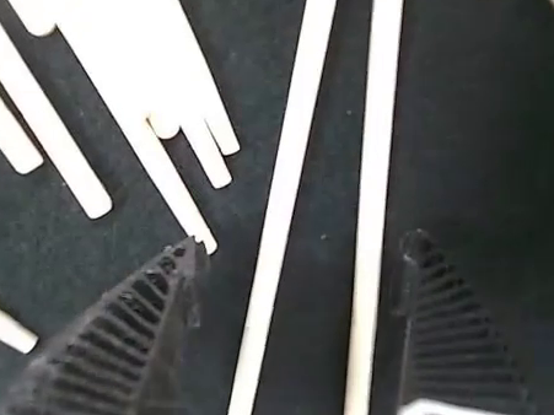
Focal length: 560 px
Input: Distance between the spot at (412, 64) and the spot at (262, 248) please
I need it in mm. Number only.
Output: 55
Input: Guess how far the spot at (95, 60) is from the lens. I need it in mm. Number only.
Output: 116
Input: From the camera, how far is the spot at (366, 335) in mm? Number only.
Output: 147
